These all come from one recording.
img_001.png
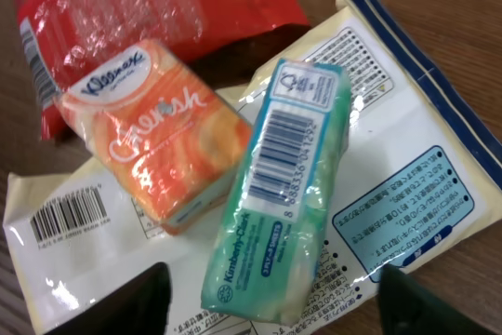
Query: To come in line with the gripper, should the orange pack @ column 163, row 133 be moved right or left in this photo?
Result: right
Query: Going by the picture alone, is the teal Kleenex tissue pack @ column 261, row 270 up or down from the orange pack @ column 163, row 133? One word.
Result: down
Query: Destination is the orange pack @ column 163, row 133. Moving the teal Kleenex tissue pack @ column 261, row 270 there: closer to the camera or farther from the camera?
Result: farther
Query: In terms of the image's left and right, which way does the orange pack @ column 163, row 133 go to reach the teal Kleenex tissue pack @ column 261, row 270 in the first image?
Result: right
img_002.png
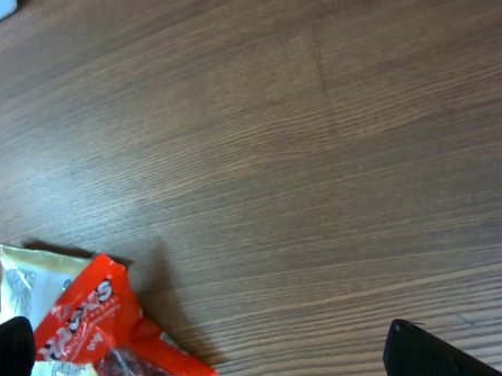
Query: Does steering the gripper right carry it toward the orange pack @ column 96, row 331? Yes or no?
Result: No.
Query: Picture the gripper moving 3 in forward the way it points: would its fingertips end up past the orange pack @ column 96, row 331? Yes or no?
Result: No.
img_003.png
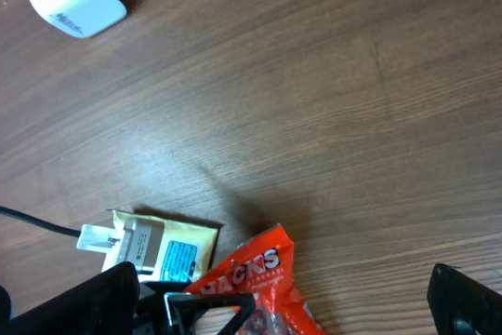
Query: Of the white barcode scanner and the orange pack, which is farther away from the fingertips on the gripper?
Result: white barcode scanner
